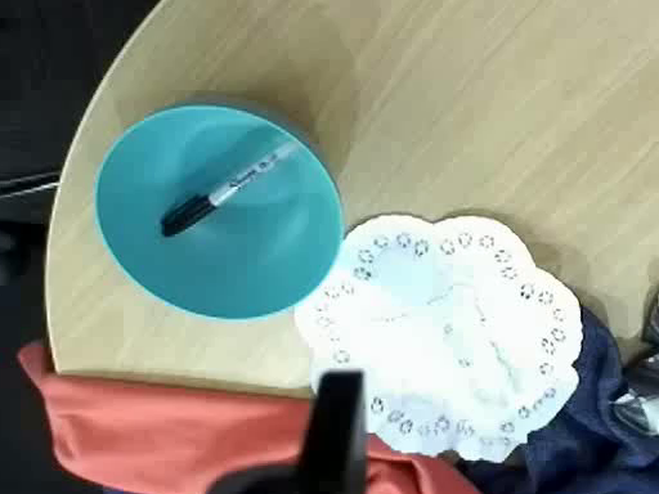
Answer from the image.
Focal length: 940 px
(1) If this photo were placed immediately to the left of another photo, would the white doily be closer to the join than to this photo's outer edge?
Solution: yes
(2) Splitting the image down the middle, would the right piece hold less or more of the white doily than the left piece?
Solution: more
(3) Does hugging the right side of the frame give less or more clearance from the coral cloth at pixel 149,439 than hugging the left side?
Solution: more
